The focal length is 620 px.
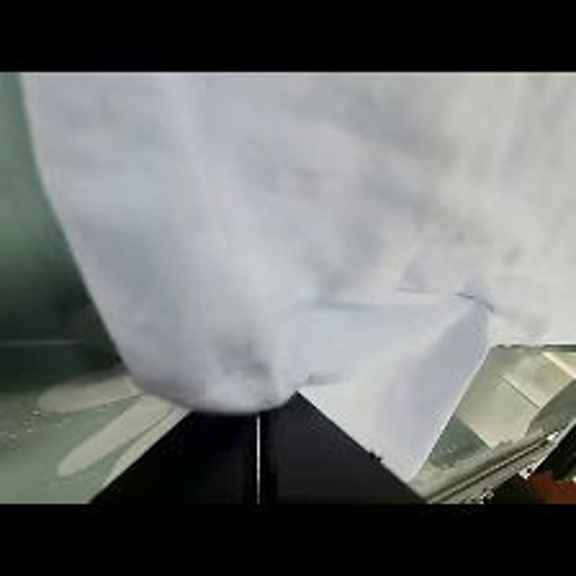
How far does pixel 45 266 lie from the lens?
111 mm

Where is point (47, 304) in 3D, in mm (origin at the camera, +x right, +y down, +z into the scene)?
(-42, 1, 116)

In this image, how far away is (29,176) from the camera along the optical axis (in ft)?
0.33

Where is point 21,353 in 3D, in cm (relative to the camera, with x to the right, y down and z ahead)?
(-4.7, 1.1, 11.9)

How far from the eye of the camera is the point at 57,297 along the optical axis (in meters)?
0.12

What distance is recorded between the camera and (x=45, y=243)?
0.355ft

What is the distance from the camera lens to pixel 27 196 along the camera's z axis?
10.1cm

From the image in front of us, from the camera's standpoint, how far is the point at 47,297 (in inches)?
4.54

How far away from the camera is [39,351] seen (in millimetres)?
121

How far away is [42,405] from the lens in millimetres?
131

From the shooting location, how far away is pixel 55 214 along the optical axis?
0.11 metres

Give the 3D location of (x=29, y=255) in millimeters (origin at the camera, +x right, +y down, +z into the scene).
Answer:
(-42, -7, 108)

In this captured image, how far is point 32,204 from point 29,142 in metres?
0.01
